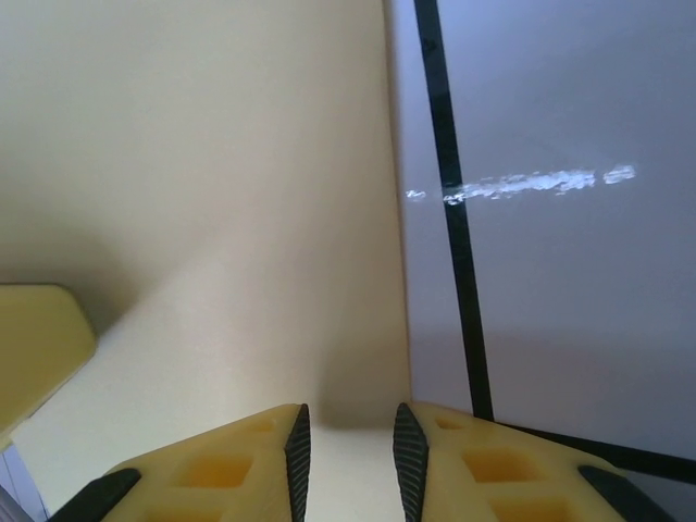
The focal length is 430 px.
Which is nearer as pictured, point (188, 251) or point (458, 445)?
point (458, 445)

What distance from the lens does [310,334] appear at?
0.104m

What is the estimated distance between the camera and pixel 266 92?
9.3 cm

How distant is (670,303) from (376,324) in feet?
0.165

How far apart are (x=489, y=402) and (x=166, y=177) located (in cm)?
10.4

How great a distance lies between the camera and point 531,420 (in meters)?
0.074

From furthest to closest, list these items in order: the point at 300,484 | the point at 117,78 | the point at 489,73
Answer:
1. the point at 117,78
2. the point at 300,484
3. the point at 489,73

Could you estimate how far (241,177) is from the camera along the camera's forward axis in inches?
4.12

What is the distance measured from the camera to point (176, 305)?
138 mm

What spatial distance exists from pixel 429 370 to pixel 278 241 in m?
0.045

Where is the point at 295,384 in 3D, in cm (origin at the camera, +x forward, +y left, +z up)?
(11.2, 1.4, -3.1)

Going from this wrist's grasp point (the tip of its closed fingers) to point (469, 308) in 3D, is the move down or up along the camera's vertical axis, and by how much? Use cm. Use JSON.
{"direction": "up", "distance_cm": 2.7}

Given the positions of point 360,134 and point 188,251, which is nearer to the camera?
point 360,134

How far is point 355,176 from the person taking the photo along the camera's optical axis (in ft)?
0.277

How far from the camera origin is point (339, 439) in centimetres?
10.7

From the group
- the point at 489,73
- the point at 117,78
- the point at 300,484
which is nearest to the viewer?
the point at 489,73

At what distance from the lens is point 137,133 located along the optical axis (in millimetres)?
127

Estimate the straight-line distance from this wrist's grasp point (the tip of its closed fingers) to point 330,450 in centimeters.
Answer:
2.2

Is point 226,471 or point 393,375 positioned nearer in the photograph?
point 226,471

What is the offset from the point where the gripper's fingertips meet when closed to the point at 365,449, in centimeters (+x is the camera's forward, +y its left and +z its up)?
(0.8, -0.2, -0.9)

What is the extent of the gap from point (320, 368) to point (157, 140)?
0.260 feet

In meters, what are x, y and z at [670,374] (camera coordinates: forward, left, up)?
(0.060, -0.046, -0.015)

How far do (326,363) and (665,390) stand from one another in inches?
2.59

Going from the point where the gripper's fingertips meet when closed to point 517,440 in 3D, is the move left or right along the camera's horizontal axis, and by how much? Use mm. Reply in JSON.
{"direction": "right", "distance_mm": 26}

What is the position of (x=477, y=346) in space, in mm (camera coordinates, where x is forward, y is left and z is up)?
(77, -23, -15)

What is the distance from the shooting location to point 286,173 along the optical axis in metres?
0.095
